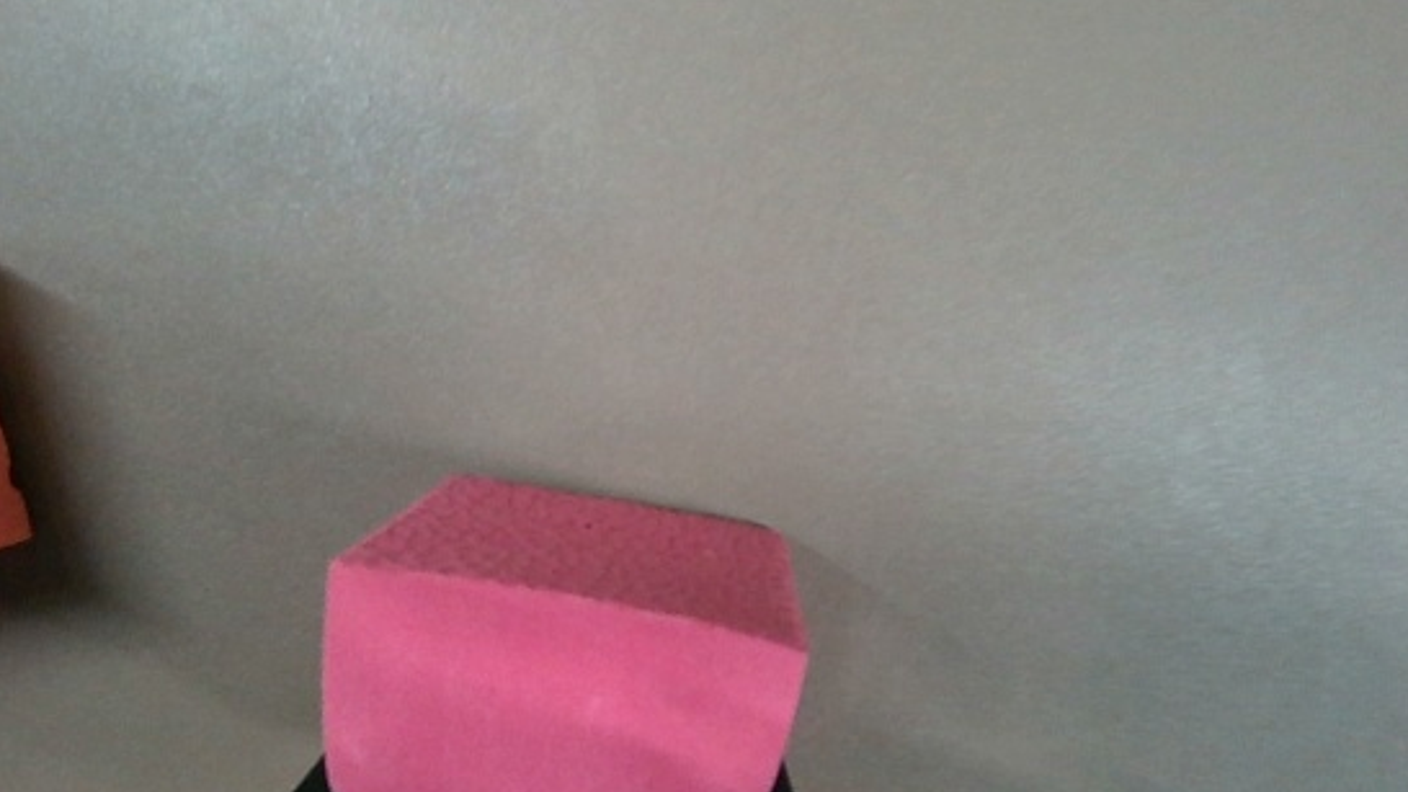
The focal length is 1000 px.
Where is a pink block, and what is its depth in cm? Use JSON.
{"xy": [566, 674], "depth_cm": 12.0}
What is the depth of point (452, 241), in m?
0.178
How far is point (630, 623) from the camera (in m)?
0.119
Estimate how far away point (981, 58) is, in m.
0.166
